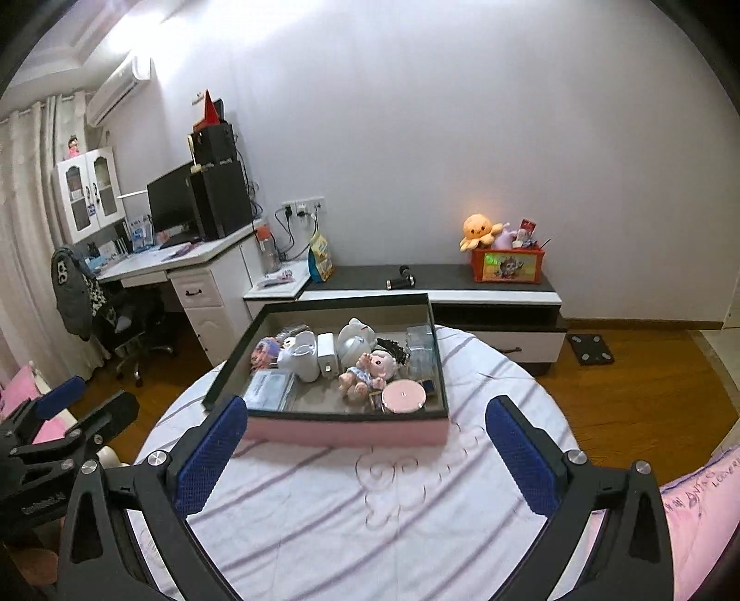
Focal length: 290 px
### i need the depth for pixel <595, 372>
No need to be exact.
111cm

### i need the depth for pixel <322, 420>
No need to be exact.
27cm

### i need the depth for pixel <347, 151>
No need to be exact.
122cm

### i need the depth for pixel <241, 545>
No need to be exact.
19cm

